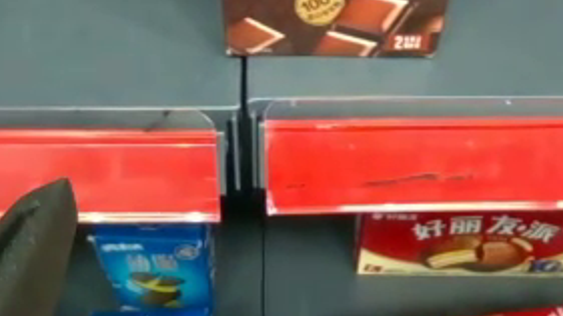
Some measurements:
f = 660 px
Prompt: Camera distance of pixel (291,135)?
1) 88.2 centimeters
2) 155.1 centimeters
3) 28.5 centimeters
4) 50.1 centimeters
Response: 3

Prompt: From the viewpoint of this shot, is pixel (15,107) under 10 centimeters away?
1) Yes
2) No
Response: 2

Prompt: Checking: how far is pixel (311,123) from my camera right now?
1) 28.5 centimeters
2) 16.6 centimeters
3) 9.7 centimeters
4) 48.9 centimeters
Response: 1

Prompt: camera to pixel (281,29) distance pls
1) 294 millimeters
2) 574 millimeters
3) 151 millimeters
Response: 1

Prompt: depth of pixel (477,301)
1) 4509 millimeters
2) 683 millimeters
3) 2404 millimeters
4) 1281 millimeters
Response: 2

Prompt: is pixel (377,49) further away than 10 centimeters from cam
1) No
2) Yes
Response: 2

